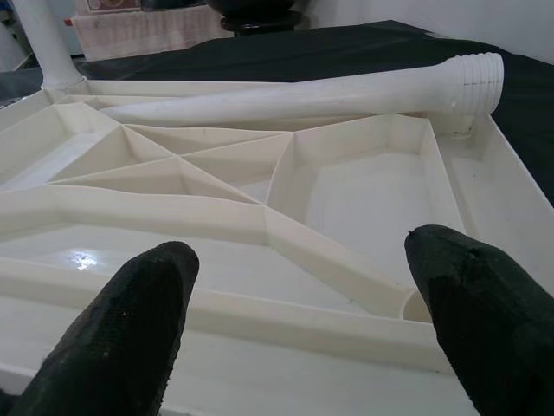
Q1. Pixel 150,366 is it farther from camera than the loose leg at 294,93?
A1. no

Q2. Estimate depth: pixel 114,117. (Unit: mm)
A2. about 360 millimeters

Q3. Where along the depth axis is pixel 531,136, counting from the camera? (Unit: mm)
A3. about 282 millimeters

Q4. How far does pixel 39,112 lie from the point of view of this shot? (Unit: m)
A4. about 0.347 meters

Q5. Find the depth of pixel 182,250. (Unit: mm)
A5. about 96 millimeters

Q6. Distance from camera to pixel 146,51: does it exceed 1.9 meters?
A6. no

